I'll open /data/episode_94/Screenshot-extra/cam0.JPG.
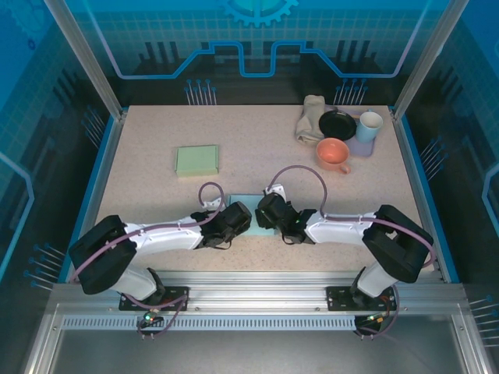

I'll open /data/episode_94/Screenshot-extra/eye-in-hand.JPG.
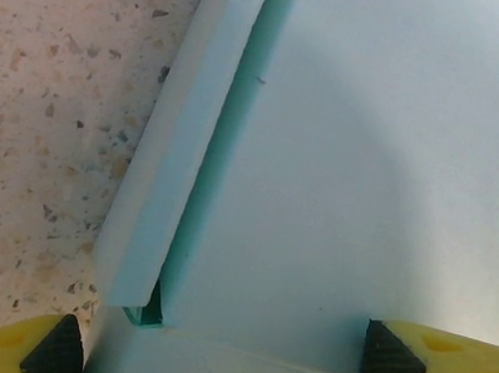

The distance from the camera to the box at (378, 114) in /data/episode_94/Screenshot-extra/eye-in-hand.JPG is 9 cm.
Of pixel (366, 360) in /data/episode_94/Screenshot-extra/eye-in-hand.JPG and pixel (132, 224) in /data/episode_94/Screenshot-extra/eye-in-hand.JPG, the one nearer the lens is pixel (132, 224) in /data/episode_94/Screenshot-extra/eye-in-hand.JPG.
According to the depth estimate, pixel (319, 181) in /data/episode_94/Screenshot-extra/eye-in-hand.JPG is 9 cm from the camera.
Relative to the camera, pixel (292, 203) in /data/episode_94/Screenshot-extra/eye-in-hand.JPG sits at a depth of 9 cm.
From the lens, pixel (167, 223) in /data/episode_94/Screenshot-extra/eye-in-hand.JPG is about 8 cm away.
